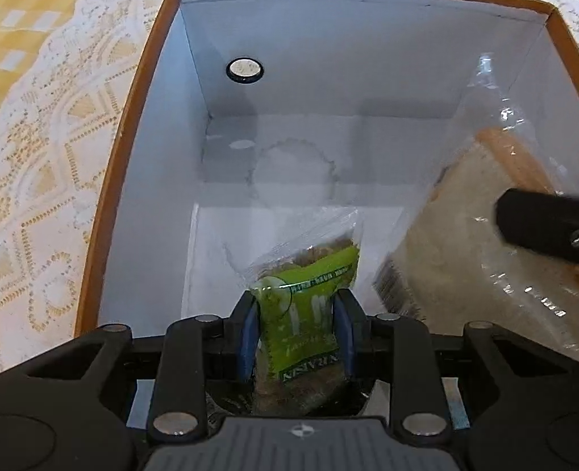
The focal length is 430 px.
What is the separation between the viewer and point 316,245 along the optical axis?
0.145 m

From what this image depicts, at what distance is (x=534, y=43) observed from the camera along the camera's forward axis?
19.4cm

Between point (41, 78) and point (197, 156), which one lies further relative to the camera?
point (41, 78)

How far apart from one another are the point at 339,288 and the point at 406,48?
6.00 inches

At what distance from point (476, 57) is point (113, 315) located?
8.95 inches

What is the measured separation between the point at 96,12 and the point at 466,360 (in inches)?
16.46

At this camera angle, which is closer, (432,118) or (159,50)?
(159,50)

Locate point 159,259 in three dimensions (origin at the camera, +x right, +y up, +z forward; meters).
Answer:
(-0.060, -0.012, 0.189)

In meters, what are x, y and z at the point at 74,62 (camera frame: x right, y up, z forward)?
(-0.189, 0.146, 0.313)

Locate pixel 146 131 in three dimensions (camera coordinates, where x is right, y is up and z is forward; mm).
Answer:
(-60, 42, 166)

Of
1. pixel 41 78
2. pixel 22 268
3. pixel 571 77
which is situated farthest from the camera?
pixel 41 78

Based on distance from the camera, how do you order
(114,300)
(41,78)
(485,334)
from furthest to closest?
(41,78), (114,300), (485,334)

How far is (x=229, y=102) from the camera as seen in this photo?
26.4cm

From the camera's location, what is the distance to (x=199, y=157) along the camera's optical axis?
0.258 metres

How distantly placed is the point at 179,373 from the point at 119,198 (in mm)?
87

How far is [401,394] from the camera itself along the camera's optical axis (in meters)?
0.071

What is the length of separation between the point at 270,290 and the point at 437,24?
0.167 meters

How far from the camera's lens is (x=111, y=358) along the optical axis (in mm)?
80

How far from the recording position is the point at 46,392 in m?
0.064

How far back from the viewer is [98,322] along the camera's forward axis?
0.125 metres

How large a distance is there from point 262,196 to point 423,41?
131mm

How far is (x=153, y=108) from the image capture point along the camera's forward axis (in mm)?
170

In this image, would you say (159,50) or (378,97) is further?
(378,97)
